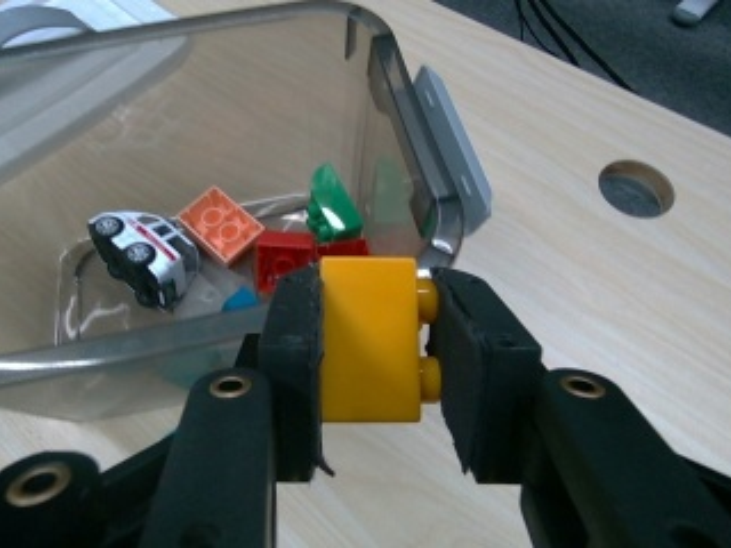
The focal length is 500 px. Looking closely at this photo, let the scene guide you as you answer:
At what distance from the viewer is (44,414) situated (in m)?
0.234

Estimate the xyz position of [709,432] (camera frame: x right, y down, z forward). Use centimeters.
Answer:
(18.3, 8.5, 27.5)

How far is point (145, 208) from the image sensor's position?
33.2 cm

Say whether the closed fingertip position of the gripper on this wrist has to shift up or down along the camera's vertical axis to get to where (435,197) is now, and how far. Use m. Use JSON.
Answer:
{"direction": "up", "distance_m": 0.034}

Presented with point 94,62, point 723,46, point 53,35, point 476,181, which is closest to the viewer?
point 476,181

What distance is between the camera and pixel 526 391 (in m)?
0.075

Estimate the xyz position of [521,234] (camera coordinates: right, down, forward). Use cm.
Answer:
(10.2, -2.6, 33.0)

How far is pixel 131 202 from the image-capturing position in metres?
0.324

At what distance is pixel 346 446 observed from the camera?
0.873 feet

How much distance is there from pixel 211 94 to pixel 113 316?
5.76 inches

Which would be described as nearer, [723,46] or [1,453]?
[1,453]

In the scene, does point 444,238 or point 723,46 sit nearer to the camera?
point 444,238

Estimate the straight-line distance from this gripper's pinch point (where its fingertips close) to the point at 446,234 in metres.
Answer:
0.072

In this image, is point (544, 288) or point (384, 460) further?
point (544, 288)

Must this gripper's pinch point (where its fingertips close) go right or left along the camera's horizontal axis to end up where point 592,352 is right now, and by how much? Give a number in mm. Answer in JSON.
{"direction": "right", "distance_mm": 129}

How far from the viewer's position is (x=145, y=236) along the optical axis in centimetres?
27.3

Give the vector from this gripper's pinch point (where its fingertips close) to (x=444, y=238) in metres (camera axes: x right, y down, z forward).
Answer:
(0.025, -0.019, 0.063)

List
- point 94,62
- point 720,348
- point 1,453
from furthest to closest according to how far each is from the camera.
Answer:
1. point 720,348
2. point 1,453
3. point 94,62

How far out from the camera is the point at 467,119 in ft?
1.235

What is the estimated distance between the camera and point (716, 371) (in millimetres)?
291

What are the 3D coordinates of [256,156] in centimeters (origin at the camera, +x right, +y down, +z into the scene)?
(-6.9, -7.5, 31.2)

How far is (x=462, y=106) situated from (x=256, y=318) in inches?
11.29

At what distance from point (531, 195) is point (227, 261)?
0.680ft

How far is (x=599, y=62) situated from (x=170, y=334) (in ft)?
4.813

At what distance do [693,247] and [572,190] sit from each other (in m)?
0.081

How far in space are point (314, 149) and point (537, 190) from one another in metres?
0.156

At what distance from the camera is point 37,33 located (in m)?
0.363
